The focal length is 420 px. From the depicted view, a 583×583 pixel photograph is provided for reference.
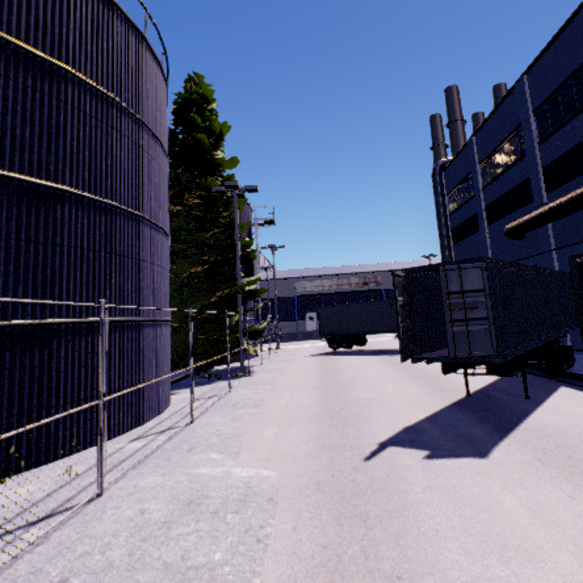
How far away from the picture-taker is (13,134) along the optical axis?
378 inches

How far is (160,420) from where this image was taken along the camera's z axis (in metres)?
13.2

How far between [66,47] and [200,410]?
10.8 metres

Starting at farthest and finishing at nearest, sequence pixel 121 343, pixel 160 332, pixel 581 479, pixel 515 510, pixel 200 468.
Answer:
pixel 160 332
pixel 121 343
pixel 200 468
pixel 581 479
pixel 515 510

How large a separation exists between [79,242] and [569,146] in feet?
67.4

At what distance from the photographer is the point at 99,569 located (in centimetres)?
535

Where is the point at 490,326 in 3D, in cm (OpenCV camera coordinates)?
(454, 77, 919)

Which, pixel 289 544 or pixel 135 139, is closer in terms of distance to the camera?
pixel 289 544

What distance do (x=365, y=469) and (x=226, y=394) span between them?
33.4 feet

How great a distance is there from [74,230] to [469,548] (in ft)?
33.7

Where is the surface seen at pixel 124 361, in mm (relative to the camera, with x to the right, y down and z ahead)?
(-4370, 1786, 12146)

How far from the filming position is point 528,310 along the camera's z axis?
37.5ft

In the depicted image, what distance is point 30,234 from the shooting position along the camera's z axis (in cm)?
984

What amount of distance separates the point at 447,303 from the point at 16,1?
1202 centimetres

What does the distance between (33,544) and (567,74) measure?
78.2 feet

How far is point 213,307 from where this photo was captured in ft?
80.7

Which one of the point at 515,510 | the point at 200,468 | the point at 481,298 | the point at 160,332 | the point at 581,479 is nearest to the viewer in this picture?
the point at 515,510

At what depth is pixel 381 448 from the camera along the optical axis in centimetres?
868

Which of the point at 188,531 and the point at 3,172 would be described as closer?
the point at 188,531

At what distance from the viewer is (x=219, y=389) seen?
18496 millimetres

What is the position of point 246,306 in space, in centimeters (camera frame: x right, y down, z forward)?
(-320, 96, 3251)

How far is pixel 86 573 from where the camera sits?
5.31 m

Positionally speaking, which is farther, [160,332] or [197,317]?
[197,317]
